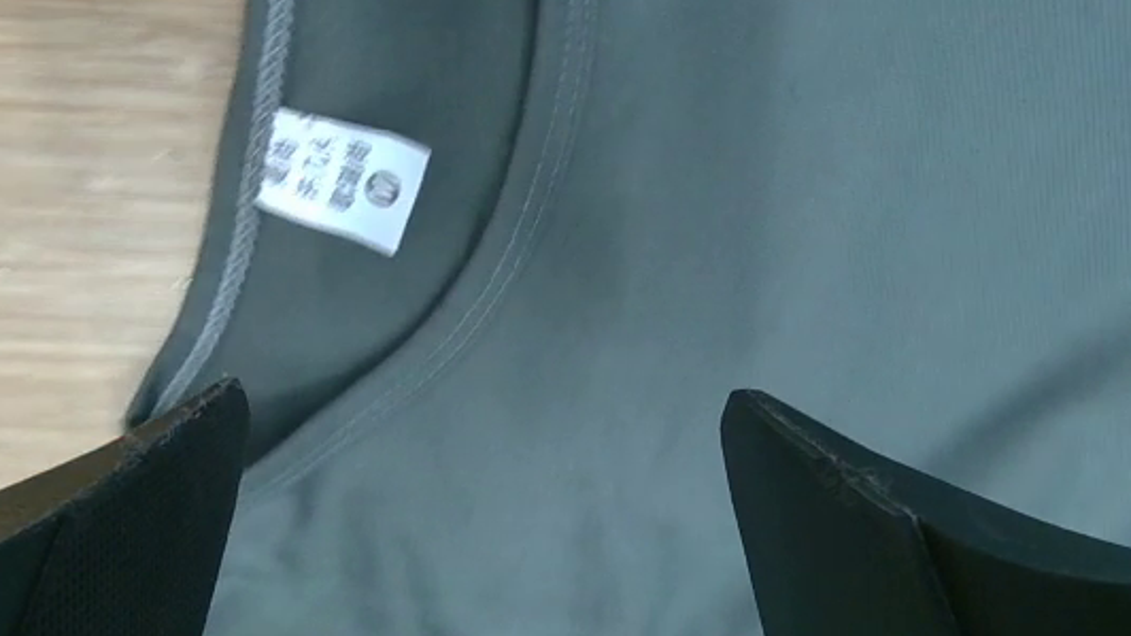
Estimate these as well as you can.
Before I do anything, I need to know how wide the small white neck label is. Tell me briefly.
The small white neck label is roughly 31 millimetres across.
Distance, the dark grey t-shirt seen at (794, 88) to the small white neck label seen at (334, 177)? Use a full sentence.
The straight-line distance between the dark grey t-shirt seen at (794, 88) and the small white neck label seen at (334, 177) is 96 millimetres.
